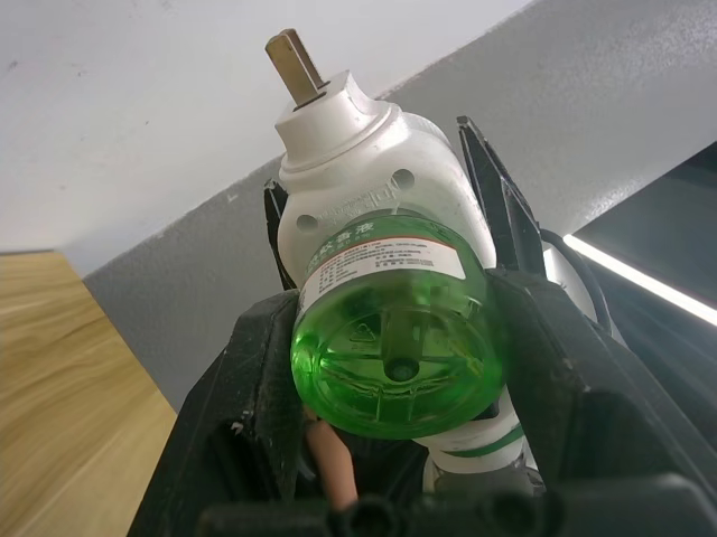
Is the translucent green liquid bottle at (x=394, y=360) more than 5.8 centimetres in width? No
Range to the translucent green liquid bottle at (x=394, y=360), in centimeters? It's roughly 8.5 centimetres from the lens.
